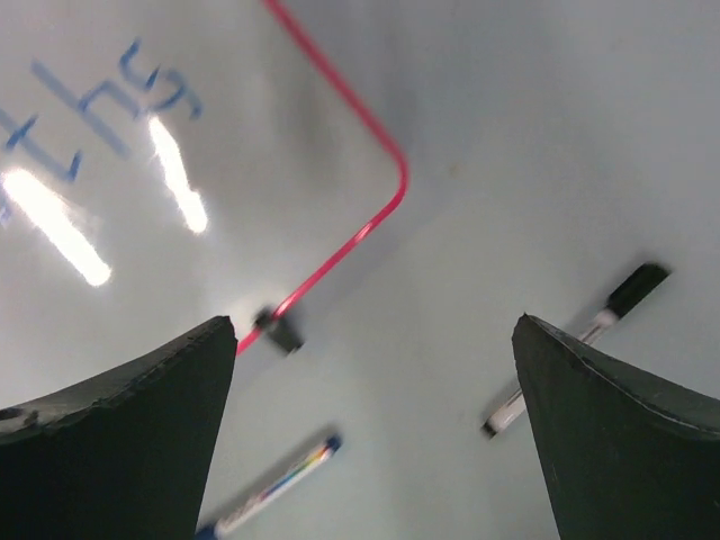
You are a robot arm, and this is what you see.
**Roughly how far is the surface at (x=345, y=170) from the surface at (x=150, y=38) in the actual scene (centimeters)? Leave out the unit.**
12

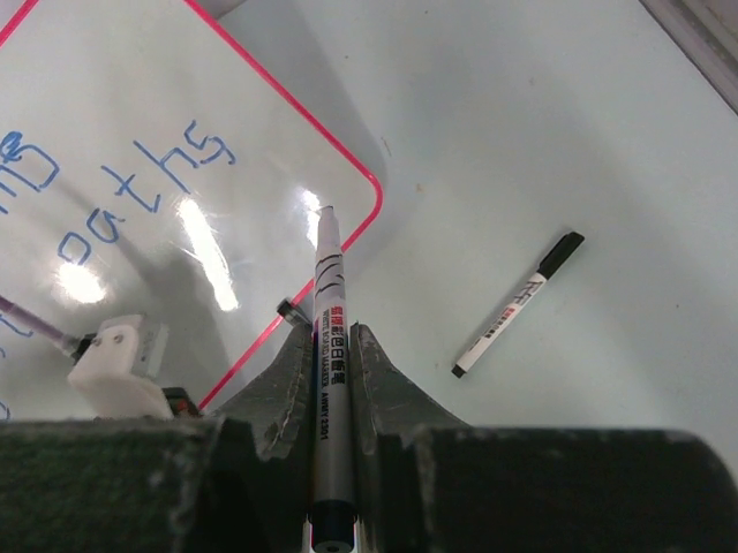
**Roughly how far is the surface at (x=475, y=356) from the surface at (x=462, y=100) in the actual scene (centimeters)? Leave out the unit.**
24

